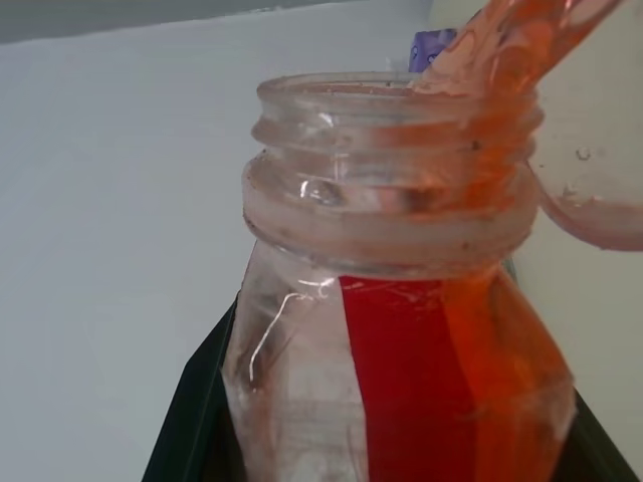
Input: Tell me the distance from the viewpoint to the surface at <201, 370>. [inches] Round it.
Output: Roughly 3 in
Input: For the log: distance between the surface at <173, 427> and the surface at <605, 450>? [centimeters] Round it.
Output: Roughly 7 cm
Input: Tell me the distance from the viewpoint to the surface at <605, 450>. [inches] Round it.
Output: Roughly 3 in
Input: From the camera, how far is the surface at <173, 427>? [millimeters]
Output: Roughly 63 mm
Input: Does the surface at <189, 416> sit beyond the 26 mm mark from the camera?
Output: Yes
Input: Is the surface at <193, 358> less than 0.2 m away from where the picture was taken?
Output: Yes
